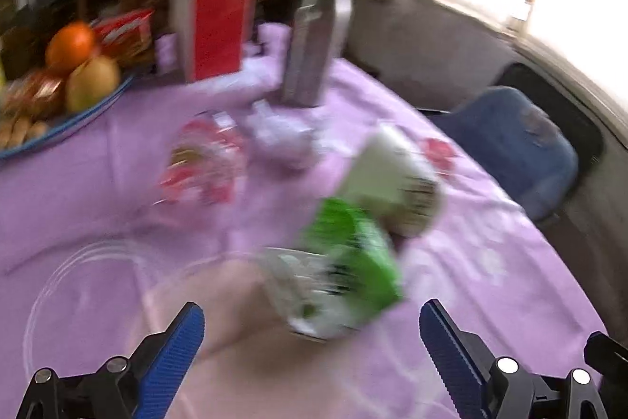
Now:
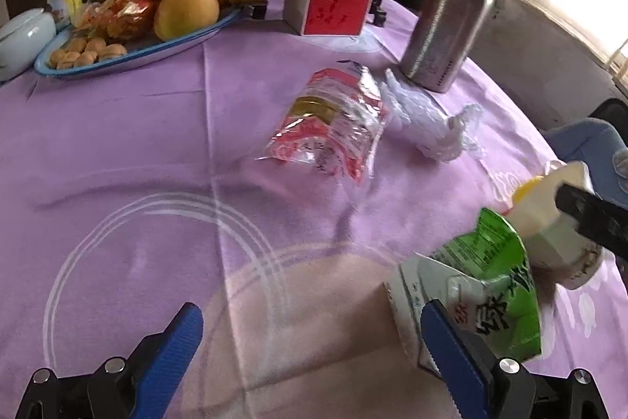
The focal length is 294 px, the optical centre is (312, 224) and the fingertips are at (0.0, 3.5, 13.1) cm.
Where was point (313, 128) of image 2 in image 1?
[185, 172]
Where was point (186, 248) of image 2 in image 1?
[113, 281]
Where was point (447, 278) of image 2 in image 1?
[300, 260]
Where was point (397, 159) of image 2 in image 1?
[270, 177]
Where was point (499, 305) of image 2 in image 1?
[343, 269]
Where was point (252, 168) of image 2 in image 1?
[152, 212]
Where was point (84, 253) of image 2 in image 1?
[44, 301]
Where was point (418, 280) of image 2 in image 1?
[281, 268]
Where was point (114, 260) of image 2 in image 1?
[66, 300]
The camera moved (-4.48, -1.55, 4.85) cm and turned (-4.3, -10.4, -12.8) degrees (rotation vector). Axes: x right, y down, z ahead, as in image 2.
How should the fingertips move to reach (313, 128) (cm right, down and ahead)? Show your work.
In image 1: (185, 172)
Lens distortion: too large to triangulate
Depth: about 16.1 cm
Right of the camera: about 0.0 cm
Down from the camera: about -5.5 cm
Offset = (right, down, depth) - fingertips = (0.0, -5.5, 16.1) - (0.0, 3.5, 13.1) = (0.0, -9.0, 3.0) cm
Between the fingers? no
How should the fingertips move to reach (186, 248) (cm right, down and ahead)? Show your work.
In image 1: (113, 281)
Lens distortion: noticeable, but triangulation still works here
Without the rotation = (113, 281) rotated by (4.3, 10.4, 12.8) degrees = (179, 219)
Shift in y = 219 - 248 = -29 px
Pixels from centre = 219 - 224 = -5 px
Depth = (focal length * move down - pixels from centre * move ahead) / shift = (294 * (-1.55) - (-5) * 4.85) / (-29) = (-455.7 - (-24.25)) / (-29) = -431.45 / (-29) = 14.9 cm
Right of the camera: about -6.9 cm
Down from the camera: about 1.3 cm
Offset = (right, down, depth) - fingertips = (-6.9, 1.3, 14.9) - (0.0, 3.5, 13.1) = (-6.9, -2.2, 1.8) cm
Between the fingers? no
